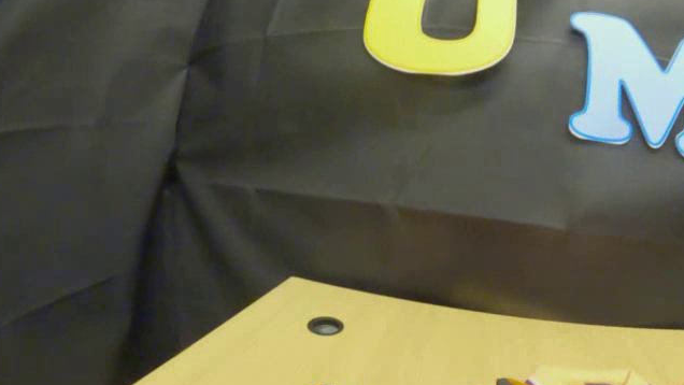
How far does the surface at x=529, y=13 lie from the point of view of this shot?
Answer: 15.0 inches
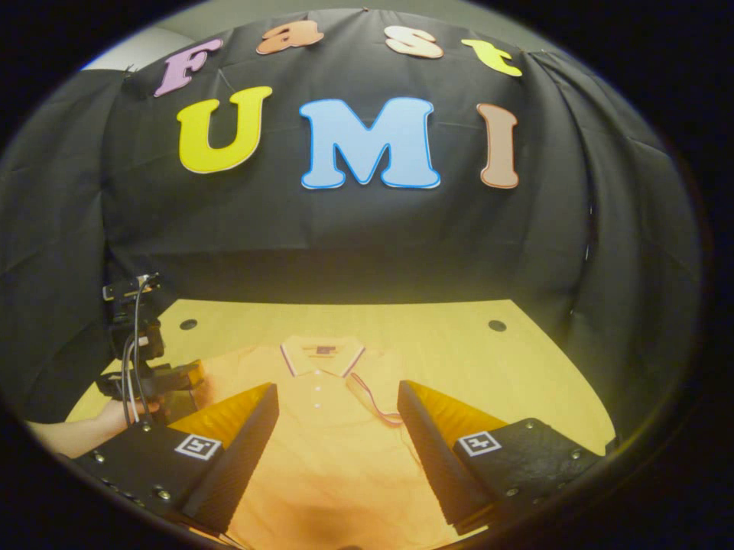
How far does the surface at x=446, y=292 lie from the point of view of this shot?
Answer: 27.6 inches
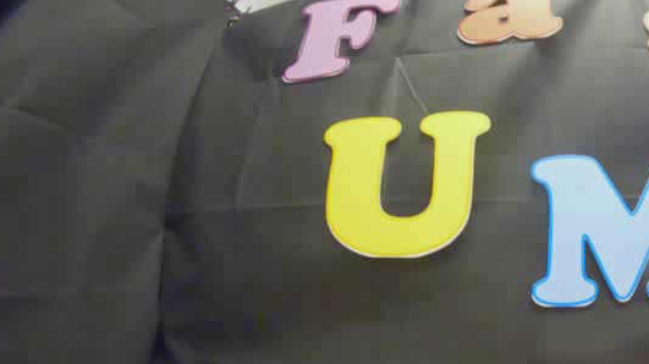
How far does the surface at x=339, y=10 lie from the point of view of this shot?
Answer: 26.6 inches
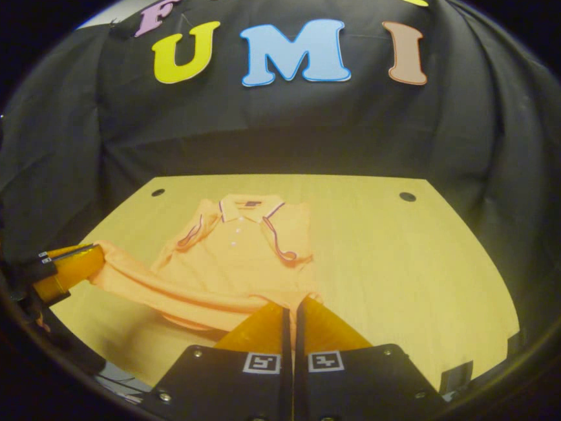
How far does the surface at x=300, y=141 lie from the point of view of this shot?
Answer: 25.2 inches
